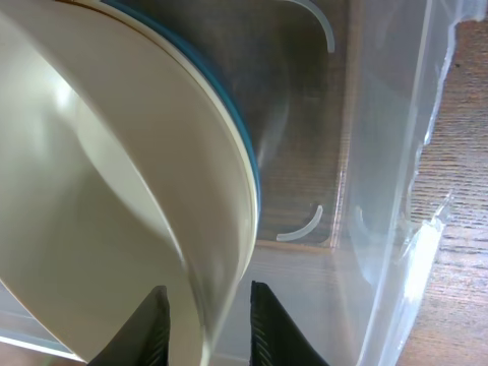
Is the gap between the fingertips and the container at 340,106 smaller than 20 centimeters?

Yes.

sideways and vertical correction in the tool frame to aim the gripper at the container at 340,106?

7.4 centimeters right, 3.5 centimeters up.

